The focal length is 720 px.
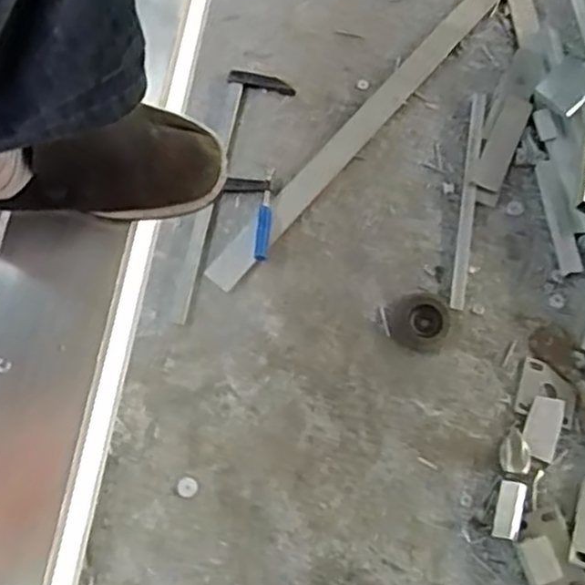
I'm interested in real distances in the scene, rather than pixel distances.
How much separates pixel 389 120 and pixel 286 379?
51.5 centimetres

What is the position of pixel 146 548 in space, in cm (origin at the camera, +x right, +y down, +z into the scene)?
(-20.5, 35.8, 101.6)

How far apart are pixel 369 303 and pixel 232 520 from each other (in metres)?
0.398

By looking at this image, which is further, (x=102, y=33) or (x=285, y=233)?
(x=285, y=233)

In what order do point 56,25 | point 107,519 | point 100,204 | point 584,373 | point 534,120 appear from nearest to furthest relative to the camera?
point 56,25 → point 100,204 → point 107,519 → point 584,373 → point 534,120

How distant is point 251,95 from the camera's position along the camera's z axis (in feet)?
4.173

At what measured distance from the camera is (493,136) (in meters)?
1.303

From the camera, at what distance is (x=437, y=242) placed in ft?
3.978

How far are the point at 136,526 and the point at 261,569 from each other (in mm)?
188

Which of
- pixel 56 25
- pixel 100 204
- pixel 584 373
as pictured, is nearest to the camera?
pixel 56 25

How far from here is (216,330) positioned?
113.8cm

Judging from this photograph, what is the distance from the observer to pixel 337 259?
47.08 inches

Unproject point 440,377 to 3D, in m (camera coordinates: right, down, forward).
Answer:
(0.234, 0.134, 1.127)

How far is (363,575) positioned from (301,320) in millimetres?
391

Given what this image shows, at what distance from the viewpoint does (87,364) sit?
0.564 metres

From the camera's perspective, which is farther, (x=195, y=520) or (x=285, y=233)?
(x=285, y=233)

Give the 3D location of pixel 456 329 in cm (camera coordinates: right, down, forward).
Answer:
(26.7, 6.0, 115.7)

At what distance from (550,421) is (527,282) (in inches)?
9.28

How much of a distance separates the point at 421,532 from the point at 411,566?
49mm

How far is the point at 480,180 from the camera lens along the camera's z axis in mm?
1259

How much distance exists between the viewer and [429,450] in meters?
1.095

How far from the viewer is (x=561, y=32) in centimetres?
141.2
